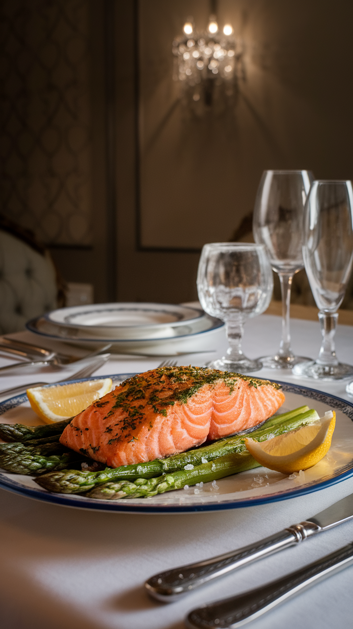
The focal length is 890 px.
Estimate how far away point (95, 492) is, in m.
0.59
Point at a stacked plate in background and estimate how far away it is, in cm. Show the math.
Pixel: (133, 327)
Endpoints: (27, 323), (217, 331)
Apparent size = √((217 − 27)² + (331 − 323)²) = 190 px
True size ≈ 23.0 cm
Distance from the camera = focal length × true size ÷ apparent size = 890 × 23.0 ÷ 190 = 107.7 cm
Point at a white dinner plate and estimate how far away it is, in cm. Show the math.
Pixel: (148, 343)
Endpoints: (28, 328), (216, 332)
Apparent size = √((216 − 28)² + (332 − 328)²) = 188 px
True size ≈ 22.2 cm
Distance from the camera = focal length × true size ÷ apparent size = 890 × 22.2 ÷ 188 = 105.1 cm
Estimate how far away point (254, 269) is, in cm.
91.3
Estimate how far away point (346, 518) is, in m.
0.59
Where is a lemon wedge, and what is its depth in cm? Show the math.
Pixel: (295, 447)
Endpoints: (256, 460), (334, 429)
Apparent size = √((334 − 256)² + (460 − 429)²) = 84 px
True size ≈ 5.9 cm
Distance from the camera = focal length × true size ÷ apparent size = 890 × 5.9 ÷ 84 = 62.5 cm
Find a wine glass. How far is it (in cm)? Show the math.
Pixel: (283, 240)
Endpoints: (281, 170), (283, 366)
Apparent size = √((283 − 281)² + (366 − 170)²) = 196 px
True size ≈ 21.7 cm
Distance from the camera = focal length × true size ÷ apparent size = 890 × 21.7 ÷ 196 = 98.5 cm
